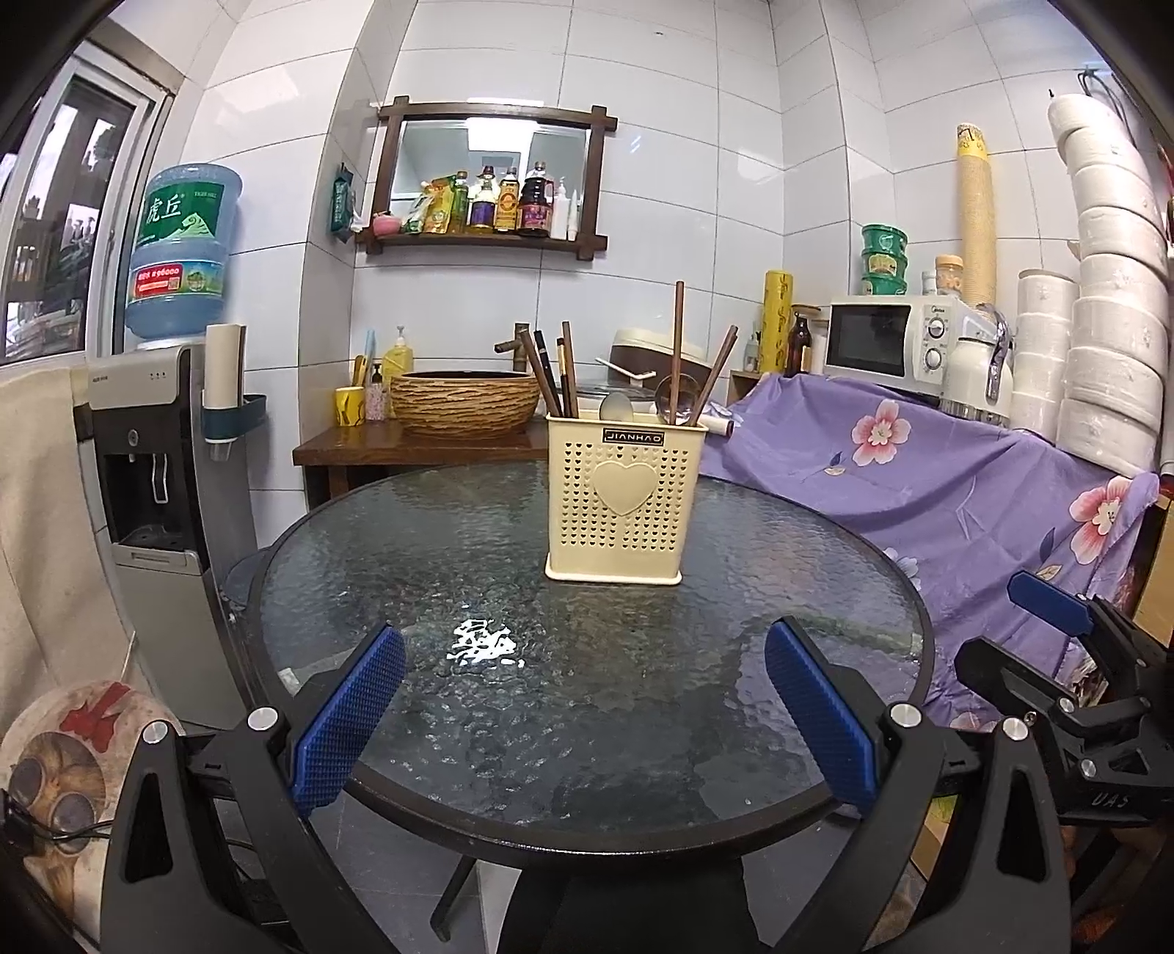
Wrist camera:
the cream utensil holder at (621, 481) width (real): 13.1 cm
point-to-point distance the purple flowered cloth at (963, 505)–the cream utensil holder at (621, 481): 68.0 cm
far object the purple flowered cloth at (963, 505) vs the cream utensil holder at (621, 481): the purple flowered cloth
